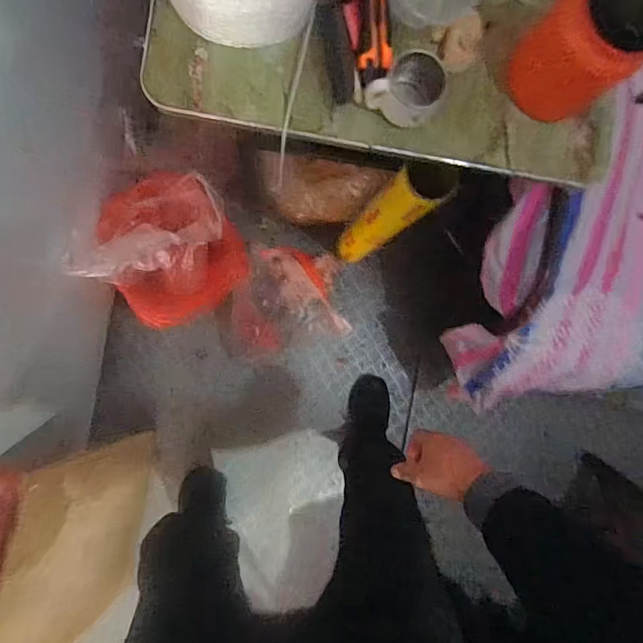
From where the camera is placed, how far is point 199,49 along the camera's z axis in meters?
0.54

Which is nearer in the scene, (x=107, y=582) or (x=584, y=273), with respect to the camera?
(x=584, y=273)

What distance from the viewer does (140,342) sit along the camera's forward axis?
3.965ft

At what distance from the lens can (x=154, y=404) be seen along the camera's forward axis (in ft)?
3.99

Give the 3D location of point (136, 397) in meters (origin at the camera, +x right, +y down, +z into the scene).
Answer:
(-0.477, 0.196, 1.201)

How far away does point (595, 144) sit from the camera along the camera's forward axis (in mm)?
600

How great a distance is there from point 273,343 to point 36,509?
609mm

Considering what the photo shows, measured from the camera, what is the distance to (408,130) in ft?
1.83

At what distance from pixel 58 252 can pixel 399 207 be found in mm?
588

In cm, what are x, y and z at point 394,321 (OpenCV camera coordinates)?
(20.0, -0.1, 128.0)

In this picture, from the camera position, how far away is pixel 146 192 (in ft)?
3.17

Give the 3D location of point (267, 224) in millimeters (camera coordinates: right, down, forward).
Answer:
(-144, -261, 1246)

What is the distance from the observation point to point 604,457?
4.124 ft

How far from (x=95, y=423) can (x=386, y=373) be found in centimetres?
75.2

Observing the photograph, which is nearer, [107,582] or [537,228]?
[537,228]

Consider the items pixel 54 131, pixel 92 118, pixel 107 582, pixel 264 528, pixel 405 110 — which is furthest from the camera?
pixel 264 528

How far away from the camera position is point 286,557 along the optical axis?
1.20 m

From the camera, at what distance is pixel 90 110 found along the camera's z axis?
823mm

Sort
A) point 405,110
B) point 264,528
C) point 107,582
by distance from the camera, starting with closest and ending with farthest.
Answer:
point 405,110, point 107,582, point 264,528

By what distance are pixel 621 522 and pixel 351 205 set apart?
3.687ft

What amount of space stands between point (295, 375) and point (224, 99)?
31.64 inches

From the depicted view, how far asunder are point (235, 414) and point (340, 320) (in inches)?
14.97
